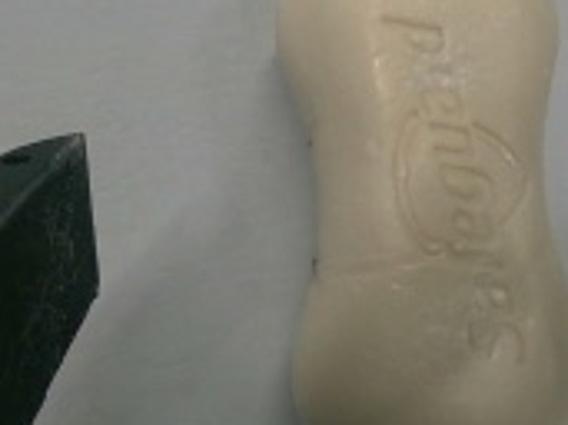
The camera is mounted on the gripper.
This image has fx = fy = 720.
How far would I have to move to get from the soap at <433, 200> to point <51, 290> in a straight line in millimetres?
61

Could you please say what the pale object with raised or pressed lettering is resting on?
The bar of soap is lying on a plain light grey surface.

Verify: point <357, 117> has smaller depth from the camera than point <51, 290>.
nope

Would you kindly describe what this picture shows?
A cream-coloured bar of soap with lettering on it, narrower in the middle, lies on a light grey surface, with a dark gripper finger at the left edge.

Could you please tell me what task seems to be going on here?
The gripper seems to be getting ready to pick up a bar of soap.

